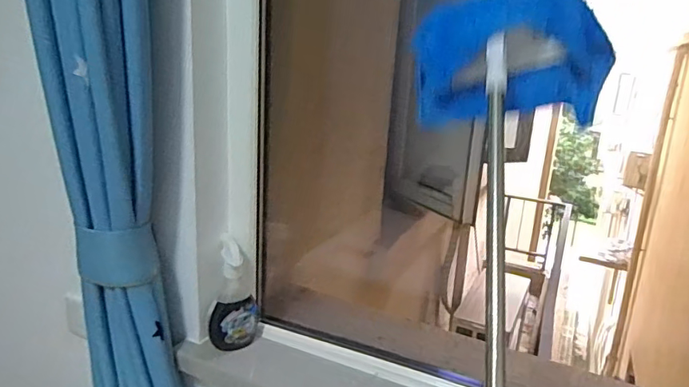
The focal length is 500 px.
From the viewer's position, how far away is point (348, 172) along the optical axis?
4.649ft

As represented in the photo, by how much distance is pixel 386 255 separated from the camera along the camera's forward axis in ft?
5.854

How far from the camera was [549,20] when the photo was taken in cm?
60.6

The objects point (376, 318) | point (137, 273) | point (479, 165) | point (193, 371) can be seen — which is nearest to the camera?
point (137, 273)

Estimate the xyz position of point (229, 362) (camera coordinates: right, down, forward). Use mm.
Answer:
(-200, 292, 873)

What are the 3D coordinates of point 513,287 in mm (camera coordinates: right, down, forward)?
(783, 435, 2338)

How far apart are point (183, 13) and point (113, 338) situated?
53.1 cm

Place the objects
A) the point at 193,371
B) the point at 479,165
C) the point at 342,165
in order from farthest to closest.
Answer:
the point at 479,165, the point at 342,165, the point at 193,371

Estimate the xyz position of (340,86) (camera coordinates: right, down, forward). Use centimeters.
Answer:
(-0.9, -27.2, 128.6)

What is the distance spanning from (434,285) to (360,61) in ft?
4.373

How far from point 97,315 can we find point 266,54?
1.683 feet

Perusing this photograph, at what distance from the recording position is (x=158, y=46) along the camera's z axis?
73.4 centimetres

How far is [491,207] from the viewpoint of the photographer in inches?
20.65

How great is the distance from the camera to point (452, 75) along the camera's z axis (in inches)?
26.46

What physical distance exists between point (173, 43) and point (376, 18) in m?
0.758

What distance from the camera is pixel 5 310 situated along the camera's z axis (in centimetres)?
179.2

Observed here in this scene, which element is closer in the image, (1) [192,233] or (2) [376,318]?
(1) [192,233]

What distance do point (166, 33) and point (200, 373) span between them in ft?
1.826

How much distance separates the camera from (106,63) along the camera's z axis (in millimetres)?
683

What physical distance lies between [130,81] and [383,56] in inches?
33.33

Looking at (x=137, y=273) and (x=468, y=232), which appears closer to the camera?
(x=137, y=273)

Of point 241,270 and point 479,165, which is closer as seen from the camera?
point 241,270

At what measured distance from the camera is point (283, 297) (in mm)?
1045
